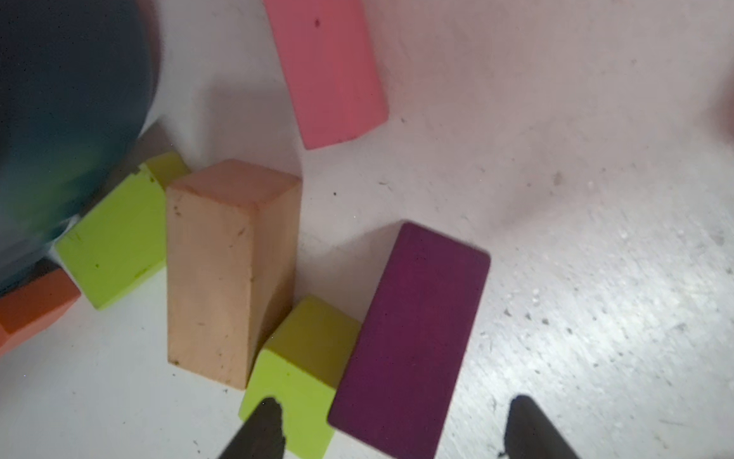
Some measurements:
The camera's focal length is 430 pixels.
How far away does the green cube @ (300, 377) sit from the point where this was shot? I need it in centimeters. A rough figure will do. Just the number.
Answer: 13
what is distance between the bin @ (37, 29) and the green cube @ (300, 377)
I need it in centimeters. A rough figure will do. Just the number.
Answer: 11
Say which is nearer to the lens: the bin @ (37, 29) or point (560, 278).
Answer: bin @ (37, 29)
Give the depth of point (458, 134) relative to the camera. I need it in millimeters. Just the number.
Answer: 124
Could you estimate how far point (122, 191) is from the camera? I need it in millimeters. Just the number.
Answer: 152
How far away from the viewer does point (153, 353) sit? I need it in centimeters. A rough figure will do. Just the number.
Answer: 20
